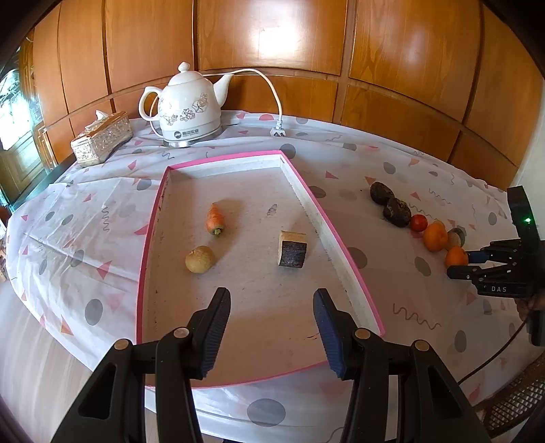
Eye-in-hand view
Tell me the distance from the camera to pixel x=416, y=251.
Answer: Roughly 23.8 cm.
Tell me the distance from the camera to pixel x=129, y=88.
Answer: Roughly 44.8 cm.
Tell me the distance from the camera to pixel x=310, y=291.
Answer: Roughly 19.2 cm.
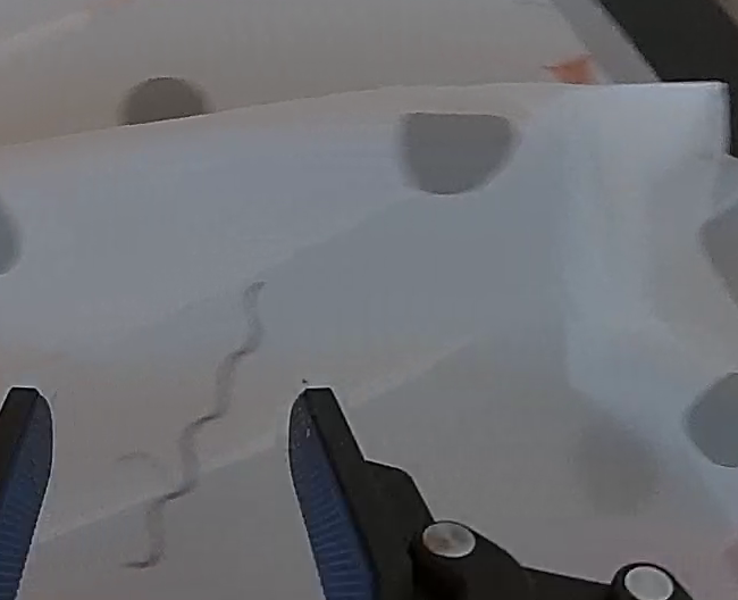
Tell me the distance from the camera to pixel x=382, y=107.
Answer: Roughly 17.8 cm.
Tell me the distance from the camera to pixel x=489, y=8.
Answer: Roughly 27.3 cm.
Tell me the distance from the camera to pixel x=634, y=338.
Answer: Roughly 18.4 cm.
